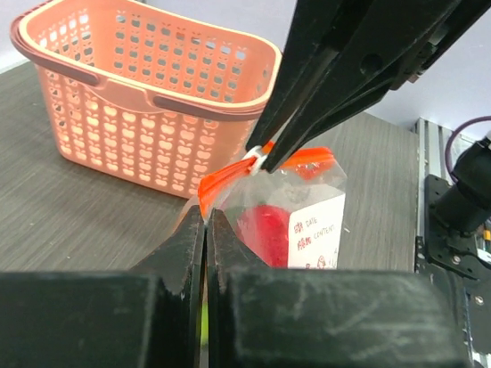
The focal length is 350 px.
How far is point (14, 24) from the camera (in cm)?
36.6
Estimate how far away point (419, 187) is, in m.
0.591
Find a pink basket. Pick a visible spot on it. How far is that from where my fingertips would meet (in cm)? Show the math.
Where the fingertips would meet: at (203, 214), depth ≈ 14.9 cm
Pink basket: at (156, 93), depth ≈ 33.8 cm
Forward = object depth - fingertip depth = 33.8 - 14.9 = 18.9 cm
Right of the fingertips ≈ -4.8 cm
Down from the fingertips ≈ -9.6 cm
Distance = √(forward² + right² + down²) = √(18.9² + (-4.8)² + (-9.6)²) = 21.7 cm
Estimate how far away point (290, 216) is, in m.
0.219
